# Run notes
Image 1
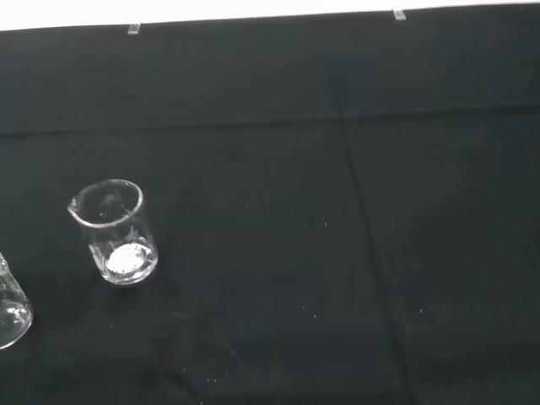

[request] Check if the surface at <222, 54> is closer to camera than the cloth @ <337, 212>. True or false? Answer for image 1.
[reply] False
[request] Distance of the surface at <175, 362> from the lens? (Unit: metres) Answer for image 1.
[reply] Around 0.49 m
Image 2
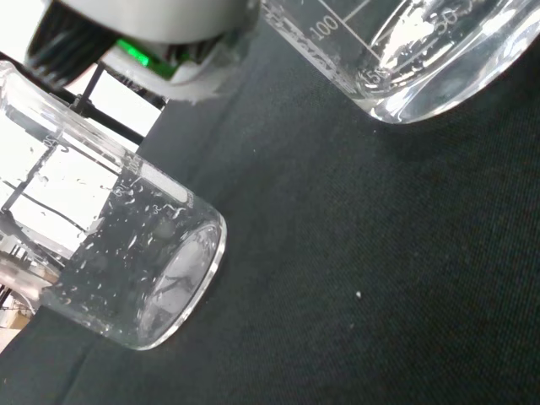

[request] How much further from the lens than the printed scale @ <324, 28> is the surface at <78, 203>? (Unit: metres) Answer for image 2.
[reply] Around 0.05 m
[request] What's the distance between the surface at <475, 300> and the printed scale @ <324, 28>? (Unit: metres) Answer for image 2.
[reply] Around 0.07 m
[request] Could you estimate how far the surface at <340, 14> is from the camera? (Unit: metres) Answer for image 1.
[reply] Around 1.02 m
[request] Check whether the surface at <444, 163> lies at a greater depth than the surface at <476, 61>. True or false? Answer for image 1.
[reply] False
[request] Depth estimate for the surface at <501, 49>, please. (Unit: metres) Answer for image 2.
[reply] Around 0.12 m
